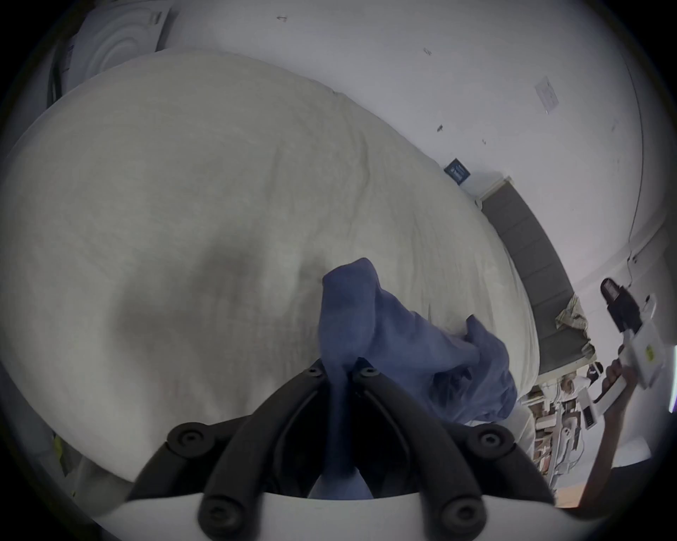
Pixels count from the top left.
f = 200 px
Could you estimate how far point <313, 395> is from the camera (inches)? Relative to the camera, point <313, 395> sits at a depth of 2.9 inches.
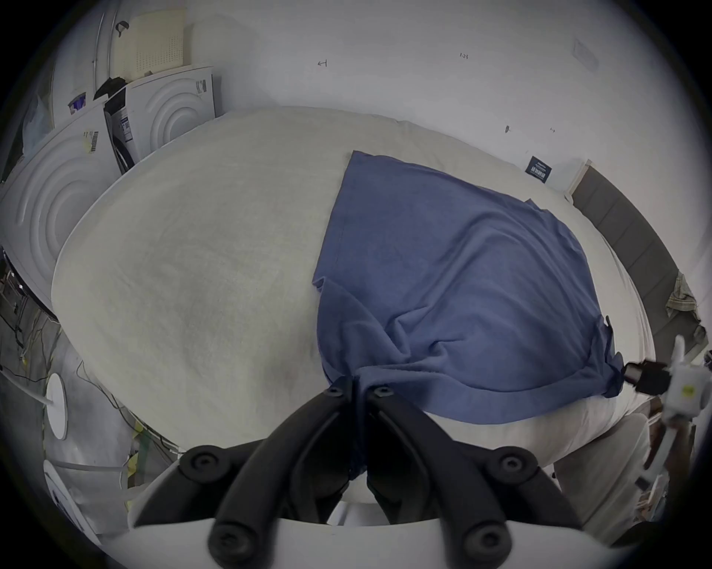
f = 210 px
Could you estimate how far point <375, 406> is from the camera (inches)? Relative to the camera, point <375, 406> sits at a depth of 3.1 inches.
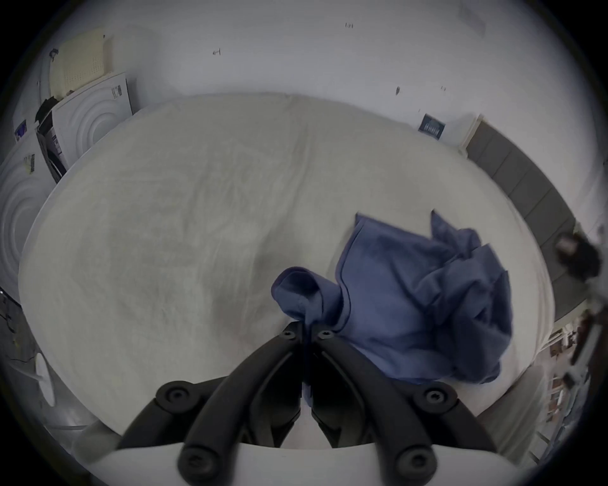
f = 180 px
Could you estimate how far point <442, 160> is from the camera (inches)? Relative to the camera, point <442, 160> sits at a depth of 19.8 inches.
